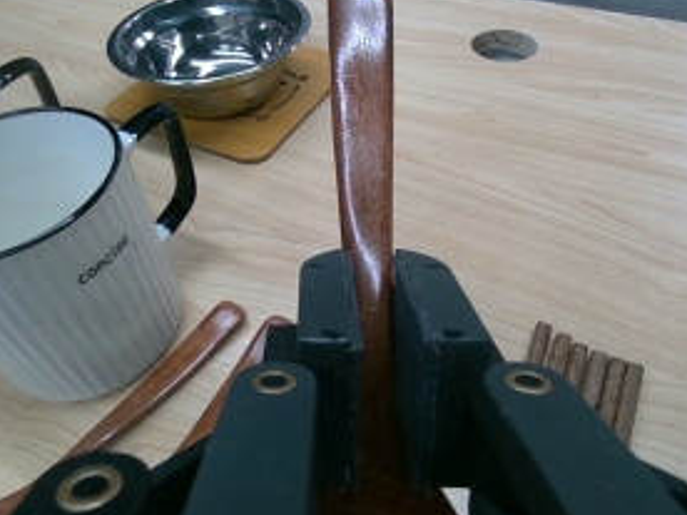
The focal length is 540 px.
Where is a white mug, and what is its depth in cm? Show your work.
Location: (8, 217)
Opposite edges: (27, 111), (34, 394)
Apparent size = √((34 - 27)² + (394 - 111)²) = 283 px
Actual size ≈ 11.8 cm
Distance from the camera = focal length · actual size / apparent size = 540 · 11.8 / 283 = 22.5 cm
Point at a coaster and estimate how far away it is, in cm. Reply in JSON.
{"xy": [242, 138], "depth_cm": 35.2}
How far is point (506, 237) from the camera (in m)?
0.29
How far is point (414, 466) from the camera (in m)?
0.08
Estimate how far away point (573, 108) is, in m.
0.36
